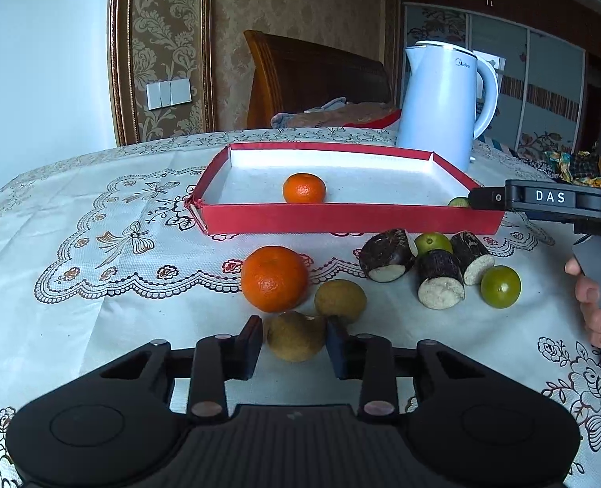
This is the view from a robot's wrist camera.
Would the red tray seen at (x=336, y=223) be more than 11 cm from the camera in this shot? yes
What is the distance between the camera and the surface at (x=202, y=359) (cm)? 8.2 cm, roughly.
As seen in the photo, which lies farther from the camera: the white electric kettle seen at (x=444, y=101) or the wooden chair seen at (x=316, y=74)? The more distant is the wooden chair.
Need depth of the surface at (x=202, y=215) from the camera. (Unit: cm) About 24.0 cm.
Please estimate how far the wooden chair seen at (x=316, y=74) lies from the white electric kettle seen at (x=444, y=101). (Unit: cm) Roughly 124.9 cm in a straight line.
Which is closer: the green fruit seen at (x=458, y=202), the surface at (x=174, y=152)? The green fruit seen at (x=458, y=202) is nearer the lens.
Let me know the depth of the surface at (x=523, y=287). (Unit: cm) Close to 21.0 cm.
